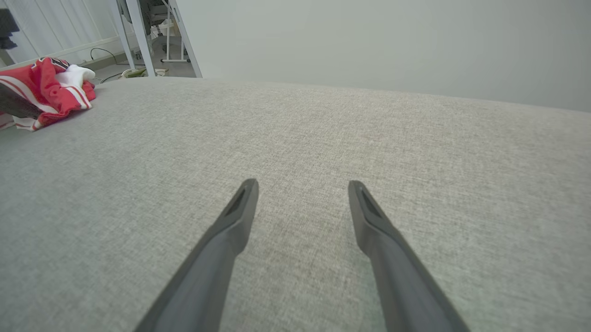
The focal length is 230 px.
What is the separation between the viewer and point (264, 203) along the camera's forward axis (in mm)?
126

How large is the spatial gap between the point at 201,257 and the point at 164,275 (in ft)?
0.168

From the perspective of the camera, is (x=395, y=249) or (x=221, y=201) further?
(x=221, y=201)

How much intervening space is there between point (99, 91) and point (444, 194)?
0.522 metres

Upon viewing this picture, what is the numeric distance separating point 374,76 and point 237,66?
385 mm

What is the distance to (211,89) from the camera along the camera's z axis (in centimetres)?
30.0

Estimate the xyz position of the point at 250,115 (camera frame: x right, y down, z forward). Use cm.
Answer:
(-4.3, -4.7, 21.7)

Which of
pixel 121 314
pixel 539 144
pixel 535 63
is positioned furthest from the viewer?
pixel 535 63

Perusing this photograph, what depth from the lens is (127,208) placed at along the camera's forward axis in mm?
136

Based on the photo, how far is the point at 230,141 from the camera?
0.594 ft

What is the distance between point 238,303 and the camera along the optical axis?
0.288 feet

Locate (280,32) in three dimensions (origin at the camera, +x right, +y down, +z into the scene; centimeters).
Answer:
(-3.3, -30.2, 50.9)

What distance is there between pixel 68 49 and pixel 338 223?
3.187 metres

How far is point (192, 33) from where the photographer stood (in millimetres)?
648

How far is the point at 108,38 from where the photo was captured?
7.560ft

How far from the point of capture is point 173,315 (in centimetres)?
5.1

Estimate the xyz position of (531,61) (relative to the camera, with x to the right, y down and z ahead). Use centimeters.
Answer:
(36.2, -15.8, 32.5)

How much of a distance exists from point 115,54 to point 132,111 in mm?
3008

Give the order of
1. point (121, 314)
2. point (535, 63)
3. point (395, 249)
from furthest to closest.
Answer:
point (535, 63) → point (121, 314) → point (395, 249)

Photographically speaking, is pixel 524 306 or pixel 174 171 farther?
pixel 174 171

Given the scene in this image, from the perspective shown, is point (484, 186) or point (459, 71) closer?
point (484, 186)

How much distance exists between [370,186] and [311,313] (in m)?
0.072

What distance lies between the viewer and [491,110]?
18.6cm
